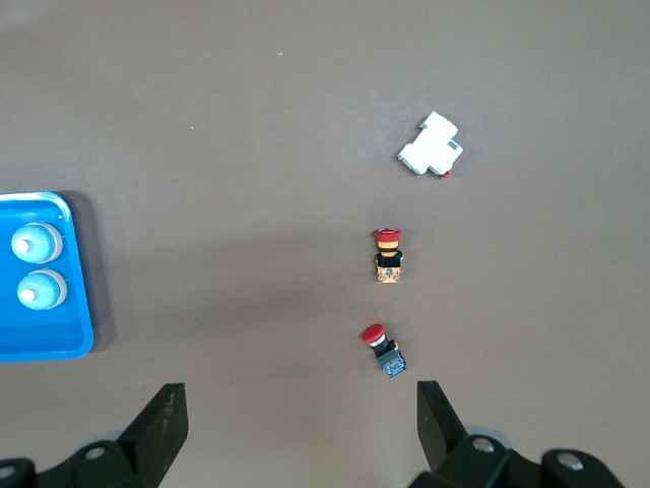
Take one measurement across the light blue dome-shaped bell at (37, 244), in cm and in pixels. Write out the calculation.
True size ≈ 6.0 cm
Edge pixels: (37, 223), (37, 262)
Size in the image = 262 - 223 = 39 px
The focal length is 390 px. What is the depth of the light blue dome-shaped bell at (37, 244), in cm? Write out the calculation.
Distance from the camera = focal length × true size / size in the image = 390 × 6.0 / 39 = 60.0 cm
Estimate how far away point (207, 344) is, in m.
0.64
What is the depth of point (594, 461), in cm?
9.6
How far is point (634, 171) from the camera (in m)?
0.56
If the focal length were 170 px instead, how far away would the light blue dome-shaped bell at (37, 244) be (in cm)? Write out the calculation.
Distance from the camera = focal length × true size / size in the image = 170 × 6.0 / 39 = 26.2 cm
